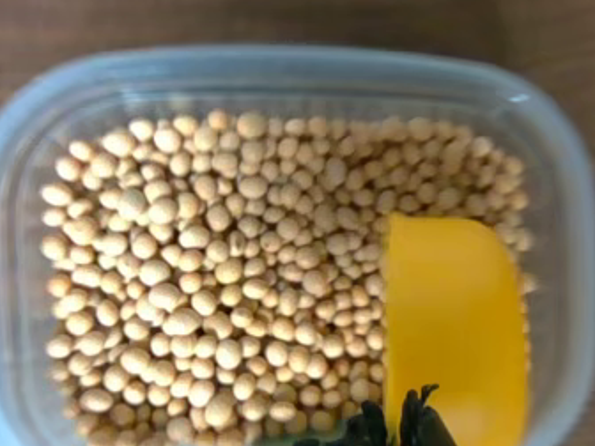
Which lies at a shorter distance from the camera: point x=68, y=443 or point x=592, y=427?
point x=68, y=443
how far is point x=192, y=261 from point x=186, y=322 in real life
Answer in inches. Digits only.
0.7
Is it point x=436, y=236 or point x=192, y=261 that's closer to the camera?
point x=436, y=236
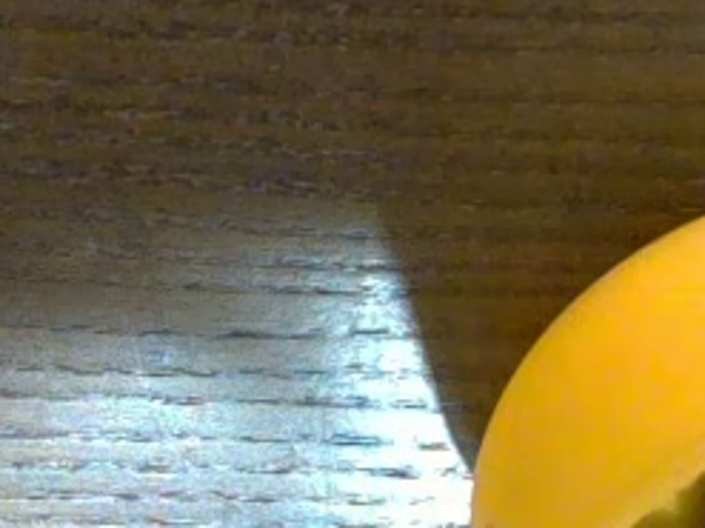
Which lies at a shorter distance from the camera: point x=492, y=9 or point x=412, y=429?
point x=492, y=9
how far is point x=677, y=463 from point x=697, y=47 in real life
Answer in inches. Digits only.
1.3
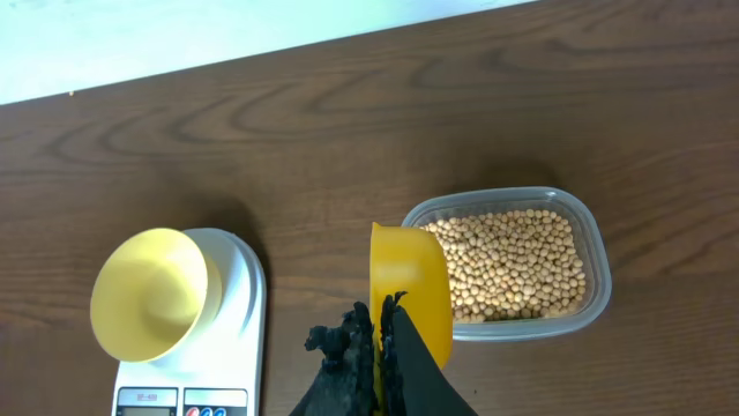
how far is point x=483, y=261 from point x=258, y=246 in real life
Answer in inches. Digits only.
9.6
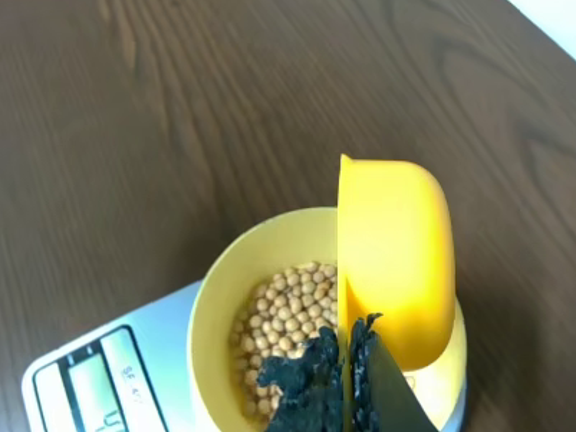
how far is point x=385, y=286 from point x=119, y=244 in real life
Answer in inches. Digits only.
9.2
